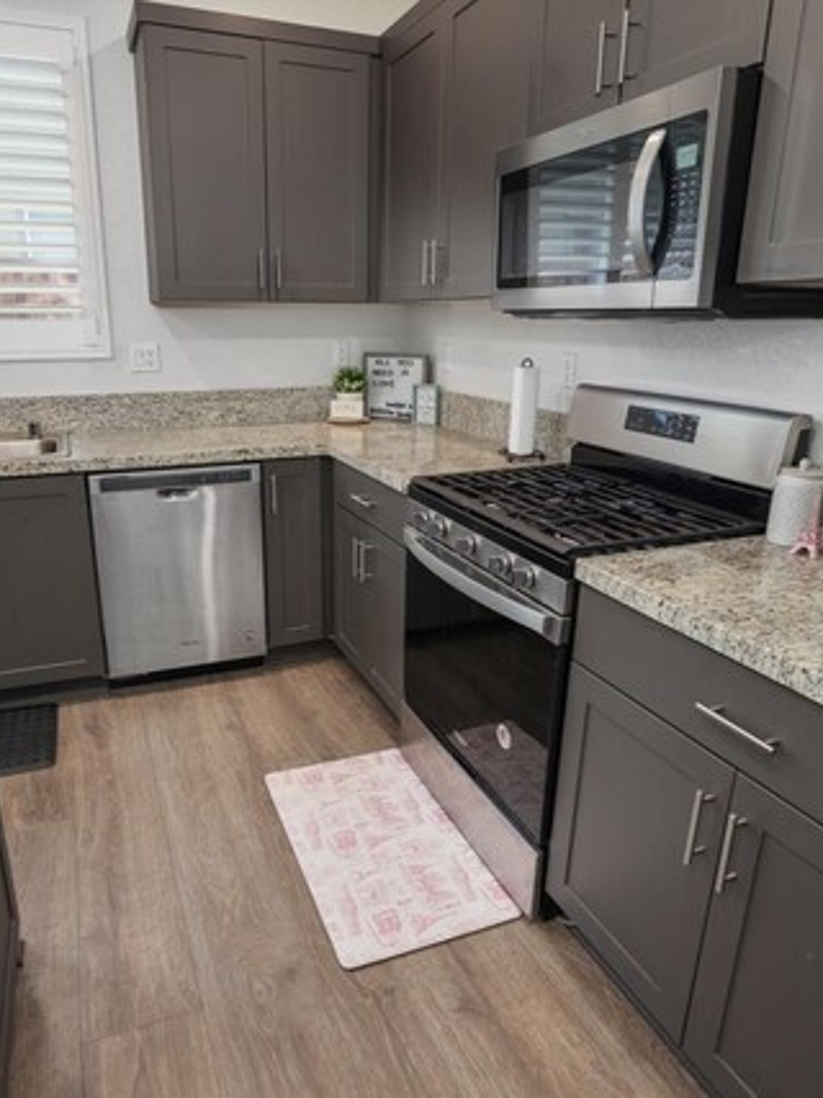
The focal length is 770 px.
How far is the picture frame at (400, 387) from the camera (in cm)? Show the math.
Edge pixels: (396, 352), (396, 421)
True size ≈ 29.4 cm
Apparent size = 421 - 352 = 69 px
Distance = focal length · true size / apparent size = 770 · 29.4 / 69 = 328.1 cm
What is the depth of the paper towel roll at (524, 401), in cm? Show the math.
Edge pixels: (525, 357), (521, 458)
True size ≈ 31.8 cm
Apparent size = √((525 - 521)² + (458 - 357)²) = 101 px
Distance = focal length · true size / apparent size = 770 · 31.8 / 101 = 242.4 cm
